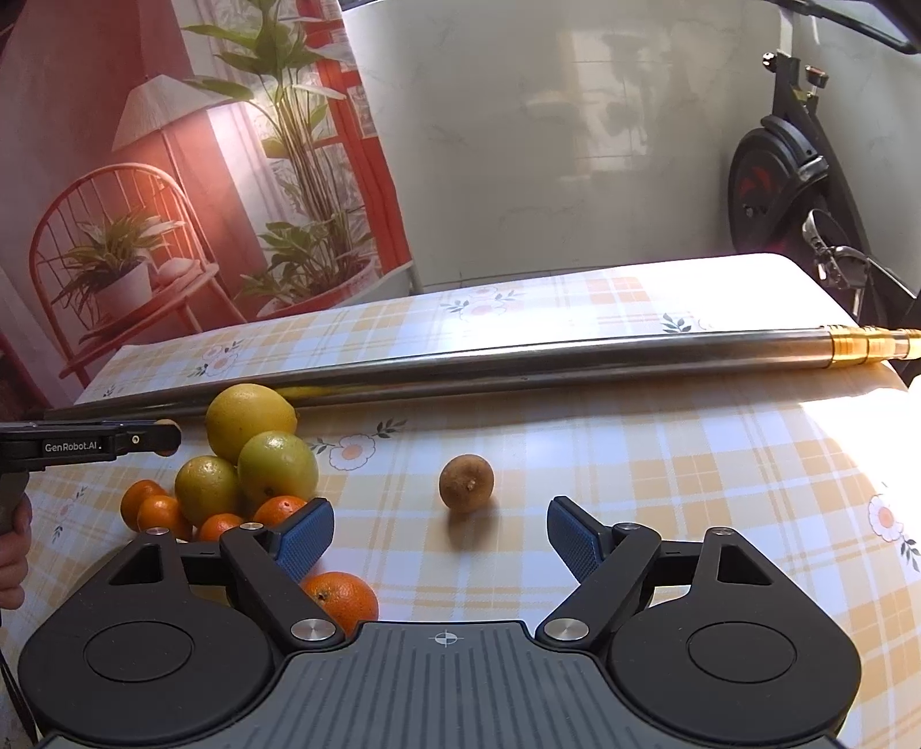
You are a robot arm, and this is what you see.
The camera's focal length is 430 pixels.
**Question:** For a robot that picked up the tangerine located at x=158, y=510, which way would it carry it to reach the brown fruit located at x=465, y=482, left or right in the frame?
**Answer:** Right

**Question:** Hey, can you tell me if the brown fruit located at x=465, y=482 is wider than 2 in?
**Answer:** No

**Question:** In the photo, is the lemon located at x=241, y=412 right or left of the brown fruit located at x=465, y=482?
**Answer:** Left

